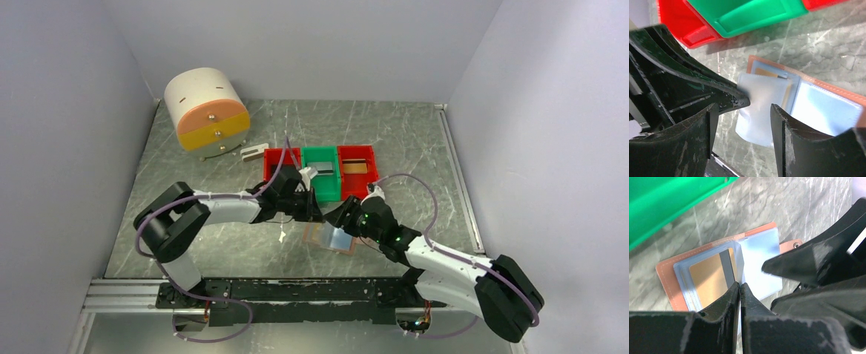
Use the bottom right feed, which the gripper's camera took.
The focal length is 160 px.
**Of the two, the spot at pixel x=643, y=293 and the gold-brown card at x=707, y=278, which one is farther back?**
The gold-brown card at x=707, y=278

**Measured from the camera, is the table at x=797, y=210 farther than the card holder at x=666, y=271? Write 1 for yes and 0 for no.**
1

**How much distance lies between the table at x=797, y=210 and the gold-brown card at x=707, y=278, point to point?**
0.196 m

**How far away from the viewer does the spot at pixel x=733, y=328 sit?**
0.085 m

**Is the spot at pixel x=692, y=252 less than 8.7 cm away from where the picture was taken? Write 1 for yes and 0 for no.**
0

